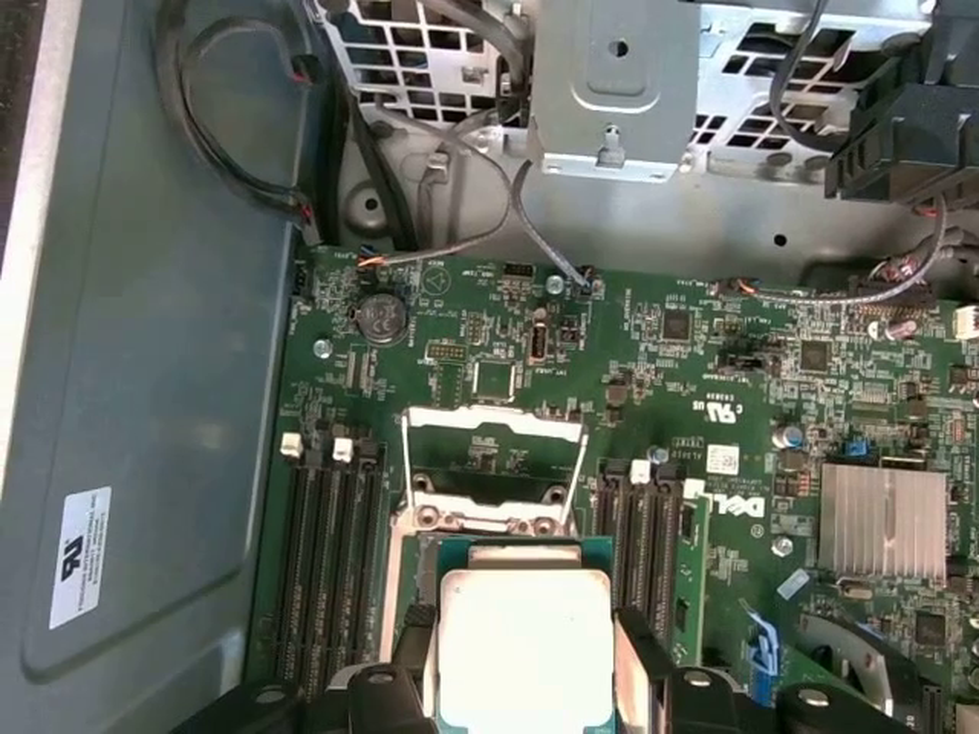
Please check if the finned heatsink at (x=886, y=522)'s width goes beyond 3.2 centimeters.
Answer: yes
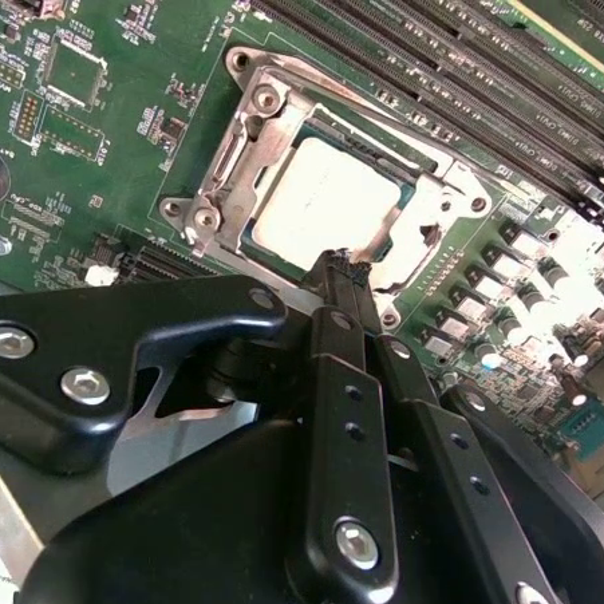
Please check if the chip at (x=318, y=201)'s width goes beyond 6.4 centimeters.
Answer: no
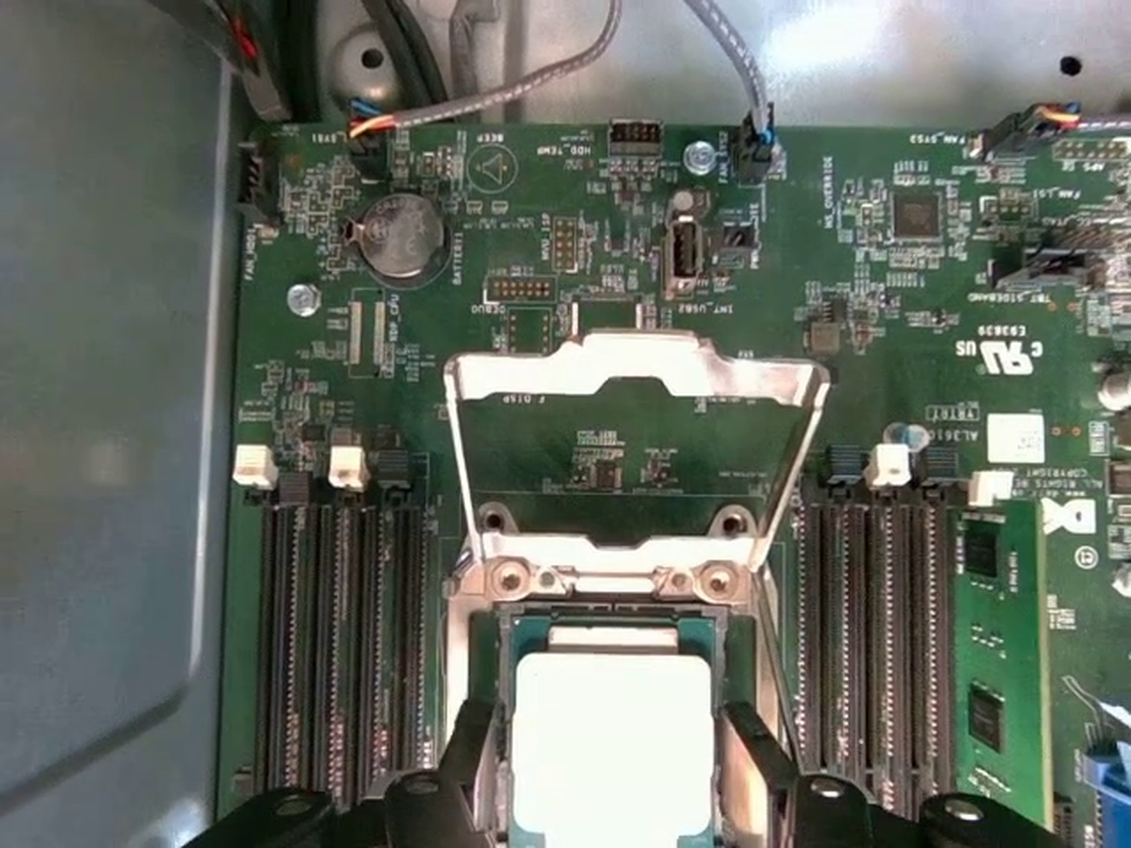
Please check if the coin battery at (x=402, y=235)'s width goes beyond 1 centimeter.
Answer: yes
